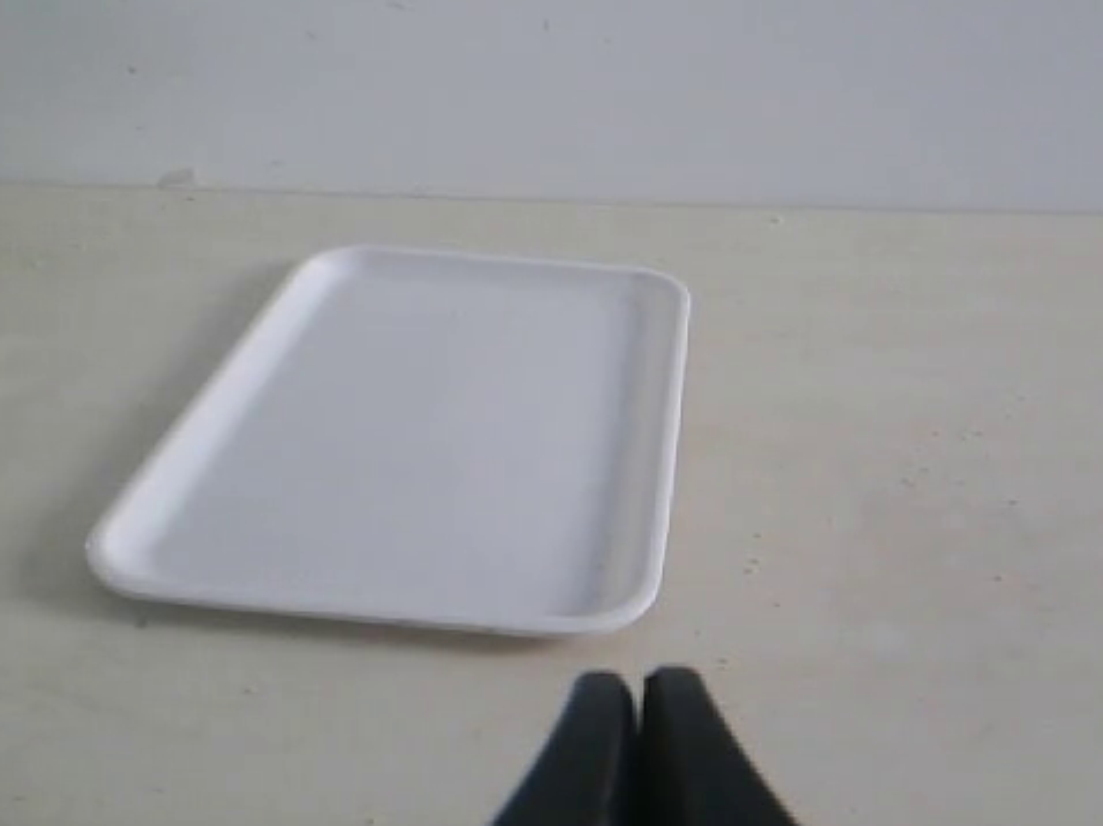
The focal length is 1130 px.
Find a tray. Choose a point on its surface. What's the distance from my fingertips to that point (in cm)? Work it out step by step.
Where the fingertips would meet: at (640, 749), depth: about 12.0 cm
Tray: at (432, 439), depth: about 46.7 cm
Forward = object depth - fingertip depth = 46.7 - 12.0 = 34.7 cm
Right of the fingertips: about -8.7 cm
Down from the fingertips: about -3.5 cm
Distance = sqrt(forward^2 + right^2 + down^2) = sqrt(34.7^2 + (-8.7)^2 + (-3.5)^2) = 35.9 cm
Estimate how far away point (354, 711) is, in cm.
34.7
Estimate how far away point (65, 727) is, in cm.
33.5
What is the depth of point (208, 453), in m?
0.45
